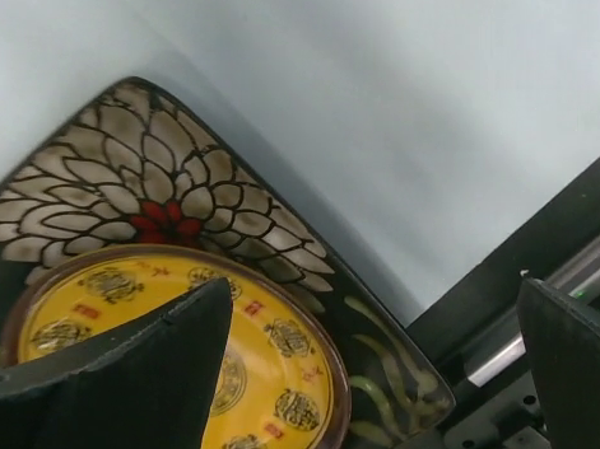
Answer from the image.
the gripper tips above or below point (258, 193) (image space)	Below.
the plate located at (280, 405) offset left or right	Left by 4.3 centimetres.
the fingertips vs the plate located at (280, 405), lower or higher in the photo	Higher.
